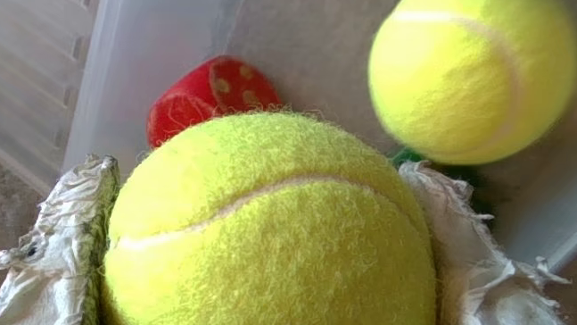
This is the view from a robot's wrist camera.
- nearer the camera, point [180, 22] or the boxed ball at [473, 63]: the boxed ball at [473, 63]
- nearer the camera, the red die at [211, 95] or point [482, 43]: point [482, 43]
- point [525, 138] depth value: 20.5 cm
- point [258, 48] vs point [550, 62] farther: point [258, 48]
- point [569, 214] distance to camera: 25.8 cm
